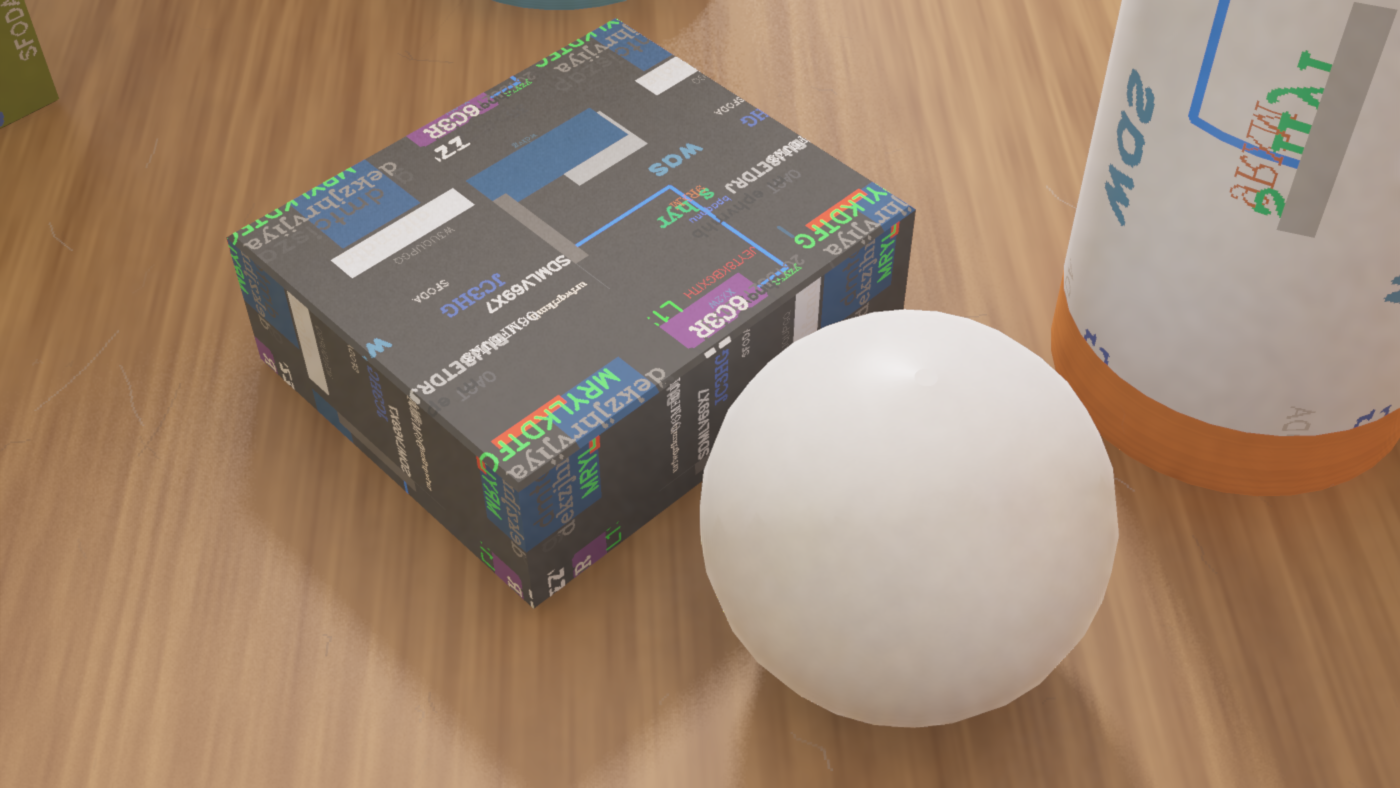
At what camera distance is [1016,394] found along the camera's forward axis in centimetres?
21.4

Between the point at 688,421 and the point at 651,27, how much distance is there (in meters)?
0.13

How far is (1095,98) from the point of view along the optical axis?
34.0 centimetres

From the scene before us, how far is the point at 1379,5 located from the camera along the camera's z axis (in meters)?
0.20

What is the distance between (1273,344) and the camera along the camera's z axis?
0.810 feet

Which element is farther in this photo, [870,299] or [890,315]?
[870,299]

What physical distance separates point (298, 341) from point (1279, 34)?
153mm

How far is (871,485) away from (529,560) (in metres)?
0.06

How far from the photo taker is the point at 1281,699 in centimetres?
24.7

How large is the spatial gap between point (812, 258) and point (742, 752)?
77 mm

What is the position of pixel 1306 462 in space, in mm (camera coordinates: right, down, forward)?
(95, 11, 266)

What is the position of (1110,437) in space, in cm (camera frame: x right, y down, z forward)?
(6.7, 0.7, 27.9)

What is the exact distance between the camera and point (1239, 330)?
0.25 m

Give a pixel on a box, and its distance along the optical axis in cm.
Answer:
(564,294), 26.1 cm

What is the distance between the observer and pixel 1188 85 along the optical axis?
0.23m

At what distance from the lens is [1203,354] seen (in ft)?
0.83

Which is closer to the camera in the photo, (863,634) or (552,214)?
(863,634)

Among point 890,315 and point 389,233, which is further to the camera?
point 389,233
